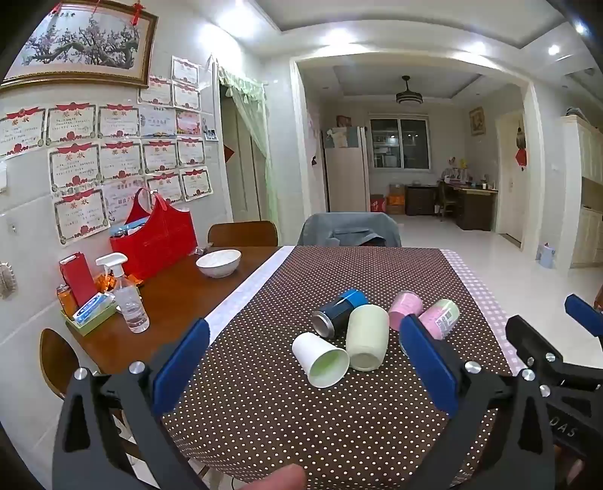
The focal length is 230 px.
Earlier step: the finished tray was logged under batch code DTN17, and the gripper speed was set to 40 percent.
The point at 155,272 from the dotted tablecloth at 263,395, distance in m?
0.789 meters

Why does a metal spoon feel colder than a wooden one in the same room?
Metal conducts heat away from your hand faster than wood does.

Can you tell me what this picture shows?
A robot gripper's view of a dining table with several cups and containers on it, in a bright home with certificates on the wall and another room beyond an archway.

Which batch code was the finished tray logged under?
Batch code DTN17

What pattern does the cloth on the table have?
White dots on dark brown

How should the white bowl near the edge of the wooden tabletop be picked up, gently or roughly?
Gently

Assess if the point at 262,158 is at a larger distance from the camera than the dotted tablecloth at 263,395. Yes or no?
Yes

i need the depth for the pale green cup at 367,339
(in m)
0.340 meters

